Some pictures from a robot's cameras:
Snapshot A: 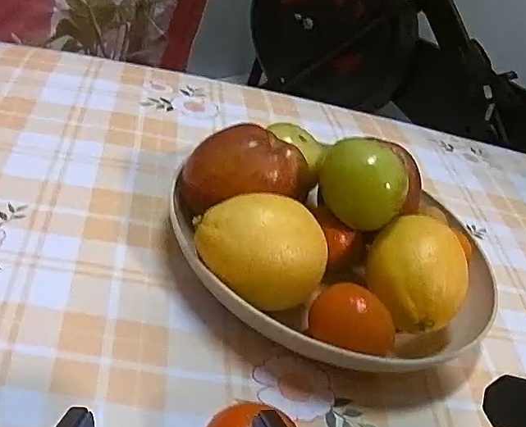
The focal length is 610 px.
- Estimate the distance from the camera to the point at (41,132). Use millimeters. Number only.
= 393
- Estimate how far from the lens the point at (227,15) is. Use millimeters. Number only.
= 1648
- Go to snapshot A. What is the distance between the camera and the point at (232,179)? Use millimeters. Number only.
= 313
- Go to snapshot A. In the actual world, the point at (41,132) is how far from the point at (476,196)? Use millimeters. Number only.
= 347
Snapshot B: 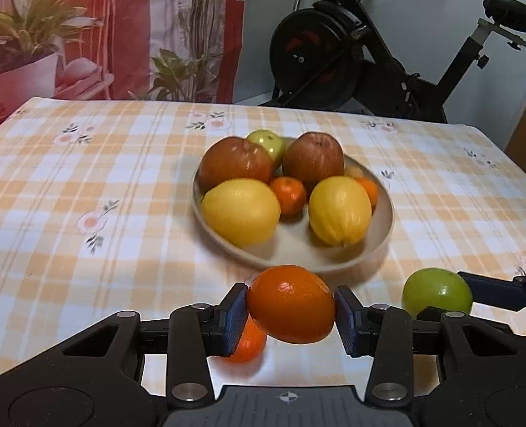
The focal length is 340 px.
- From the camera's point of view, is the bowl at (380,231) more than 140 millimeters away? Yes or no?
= yes
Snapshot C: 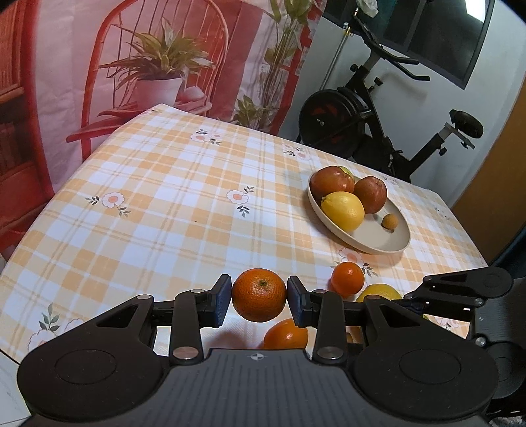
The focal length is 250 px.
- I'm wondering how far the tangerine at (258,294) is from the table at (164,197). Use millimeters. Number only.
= 213
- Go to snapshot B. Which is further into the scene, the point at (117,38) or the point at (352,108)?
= point at (352,108)
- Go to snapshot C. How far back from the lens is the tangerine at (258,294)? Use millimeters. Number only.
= 137
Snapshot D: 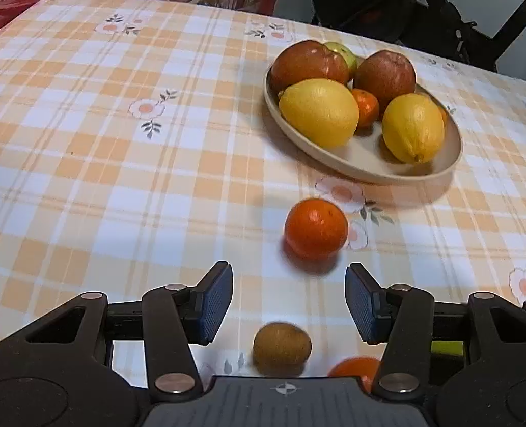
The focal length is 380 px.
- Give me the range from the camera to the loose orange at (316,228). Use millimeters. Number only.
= 221
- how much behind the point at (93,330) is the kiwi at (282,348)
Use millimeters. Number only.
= 97
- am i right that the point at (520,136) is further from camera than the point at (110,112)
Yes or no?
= yes
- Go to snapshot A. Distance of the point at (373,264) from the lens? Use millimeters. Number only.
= 307
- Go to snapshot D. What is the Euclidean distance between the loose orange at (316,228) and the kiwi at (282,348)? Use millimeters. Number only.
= 75
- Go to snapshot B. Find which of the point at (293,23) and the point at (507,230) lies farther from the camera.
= point at (293,23)
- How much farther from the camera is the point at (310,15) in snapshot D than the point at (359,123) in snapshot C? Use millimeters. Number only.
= 345
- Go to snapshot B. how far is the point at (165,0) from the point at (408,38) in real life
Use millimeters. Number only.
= 1094
